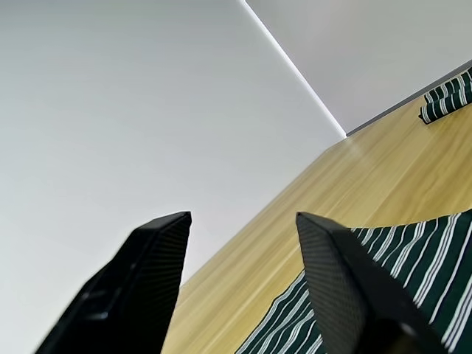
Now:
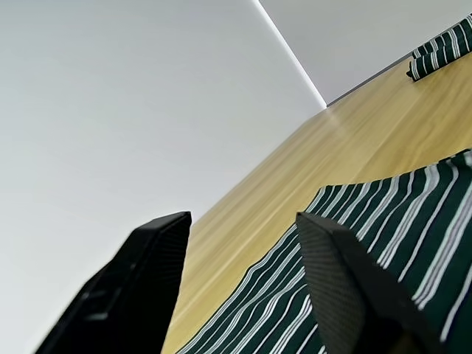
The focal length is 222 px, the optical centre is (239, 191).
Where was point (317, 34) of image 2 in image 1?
[334, 72]
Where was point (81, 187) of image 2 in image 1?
[128, 217]
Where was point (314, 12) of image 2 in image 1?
[331, 54]
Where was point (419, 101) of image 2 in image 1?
[428, 147]
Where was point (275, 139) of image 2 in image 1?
[296, 169]
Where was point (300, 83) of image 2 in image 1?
[319, 116]
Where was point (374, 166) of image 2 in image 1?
[385, 210]
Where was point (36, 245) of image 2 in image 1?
[90, 268]
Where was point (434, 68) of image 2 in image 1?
[444, 114]
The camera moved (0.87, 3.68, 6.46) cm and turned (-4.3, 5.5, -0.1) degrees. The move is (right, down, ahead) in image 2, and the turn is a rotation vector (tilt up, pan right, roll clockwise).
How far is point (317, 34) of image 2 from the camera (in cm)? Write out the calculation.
Match in image 1: (334, 72)
Lens distortion: small
Corrected for the turn = (334, 72) rotated by (4.3, -5.5, 0.1) degrees = (313, 55)
Shift in y = 55 - 34 = 21 px
Pixels from centre = 55 - 191 = -136 px
Depth = (focal length × move down - pixels from centre × move ahead) / shift = (222 × 3.68 - (-136) × 6.46) / 21 = (816.96 - (-878.56)) / 21 = 1695.52 / 21 = 80.7 cm
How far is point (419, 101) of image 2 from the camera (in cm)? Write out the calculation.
Match in image 1: (428, 147)
Lens distortion: small
Corrected for the turn = (428, 147) rotated by (4.3, -5.5, 0.1) degrees = (397, 134)
Shift in y = 134 - 101 = 33 px
Pixels from centre = 134 - 191 = -57 px
Depth = (focal length × move down - pixels from centre × move ahead) / shift = (222 × 3.68 - (-57) × 6.46) / 33 = (816.96 - (-368.22)) / 33 = 1185.18 / 33 = 35.9 cm
